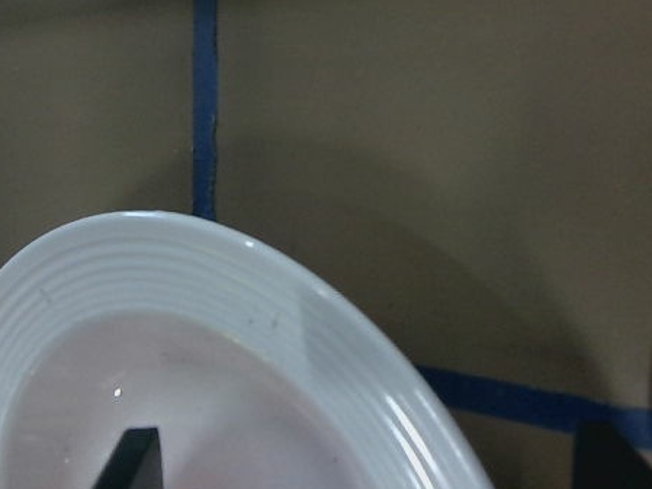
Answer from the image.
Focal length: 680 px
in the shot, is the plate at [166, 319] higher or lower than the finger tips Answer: higher
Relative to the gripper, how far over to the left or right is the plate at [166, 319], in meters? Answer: left by 0.055 meters
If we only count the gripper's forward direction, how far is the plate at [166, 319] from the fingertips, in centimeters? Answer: 4.1 centimeters
